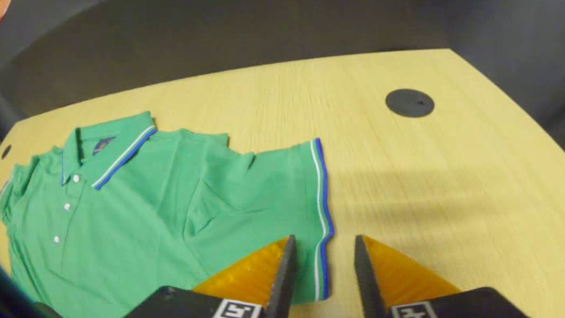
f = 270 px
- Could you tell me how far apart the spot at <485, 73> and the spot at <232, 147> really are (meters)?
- About 0.401m apart.
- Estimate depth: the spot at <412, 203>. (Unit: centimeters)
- Approximately 17.0cm.
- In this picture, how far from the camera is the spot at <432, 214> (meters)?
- Roughly 0.160m.
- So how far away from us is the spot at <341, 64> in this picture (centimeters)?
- Approximately 32.5cm.
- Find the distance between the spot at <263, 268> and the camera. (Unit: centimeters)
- Looks like 11.4cm.
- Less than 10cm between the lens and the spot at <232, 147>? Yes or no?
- no
